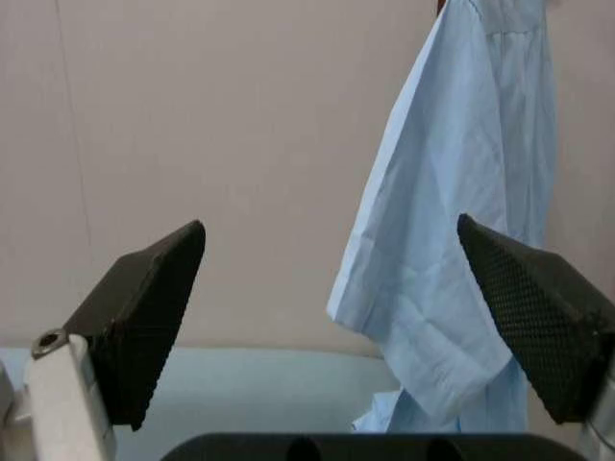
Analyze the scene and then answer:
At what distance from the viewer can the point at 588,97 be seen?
0.557 meters

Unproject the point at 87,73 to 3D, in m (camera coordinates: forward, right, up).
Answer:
(0.582, -0.409, 0.226)

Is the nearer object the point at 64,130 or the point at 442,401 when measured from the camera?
the point at 442,401

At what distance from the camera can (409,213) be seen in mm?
245

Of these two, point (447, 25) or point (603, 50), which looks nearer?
point (447, 25)

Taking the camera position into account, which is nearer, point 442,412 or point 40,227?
point 442,412

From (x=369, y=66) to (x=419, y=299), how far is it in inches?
16.50

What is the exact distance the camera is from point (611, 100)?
1.826 feet

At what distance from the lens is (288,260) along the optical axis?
633 millimetres

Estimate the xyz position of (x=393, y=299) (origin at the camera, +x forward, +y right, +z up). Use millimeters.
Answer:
(252, 73, -40)

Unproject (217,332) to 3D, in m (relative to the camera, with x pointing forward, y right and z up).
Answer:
(0.669, -0.186, -0.161)

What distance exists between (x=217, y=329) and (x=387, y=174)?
1.752 ft

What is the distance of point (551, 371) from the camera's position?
7.7 cm

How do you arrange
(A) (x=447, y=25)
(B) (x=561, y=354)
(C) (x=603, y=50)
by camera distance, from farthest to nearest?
(C) (x=603, y=50), (A) (x=447, y=25), (B) (x=561, y=354)

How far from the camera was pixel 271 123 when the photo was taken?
590 millimetres

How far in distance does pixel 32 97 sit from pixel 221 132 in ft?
1.206

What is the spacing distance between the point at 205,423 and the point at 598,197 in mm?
822

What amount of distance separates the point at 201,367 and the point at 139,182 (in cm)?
30.7

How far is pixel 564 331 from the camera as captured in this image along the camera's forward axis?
0.073 metres

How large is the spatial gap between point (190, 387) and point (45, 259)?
37.3 centimetres

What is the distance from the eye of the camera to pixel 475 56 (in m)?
0.238

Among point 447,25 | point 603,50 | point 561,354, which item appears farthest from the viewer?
point 603,50

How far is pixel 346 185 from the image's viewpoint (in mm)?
605
